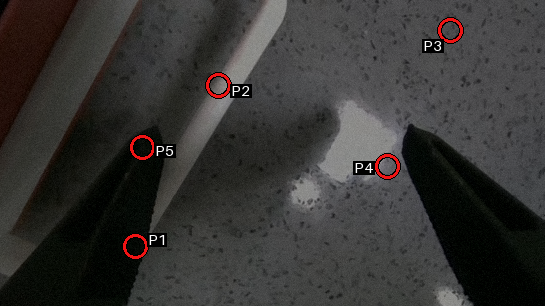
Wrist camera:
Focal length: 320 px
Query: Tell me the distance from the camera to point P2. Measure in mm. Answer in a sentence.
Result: The distance from the camera to point P2 comes out to 111 mm.
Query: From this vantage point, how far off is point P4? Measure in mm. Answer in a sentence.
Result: The z-distance from the camera to point P4 is 178 mm.
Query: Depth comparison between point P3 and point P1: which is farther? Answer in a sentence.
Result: Comparing point P3 with point P1, the object at greater depth is point P3.
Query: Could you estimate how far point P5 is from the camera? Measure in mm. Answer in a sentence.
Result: Relative to the camera, point P5 sits at a depth of 102 mm.
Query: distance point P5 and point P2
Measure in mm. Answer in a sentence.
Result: The distance of point P5 from point P2 is about 33 mm.
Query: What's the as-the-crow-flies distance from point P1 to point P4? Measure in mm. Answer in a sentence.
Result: The distance separating point P1 and point P4 is roughly 138 mm.
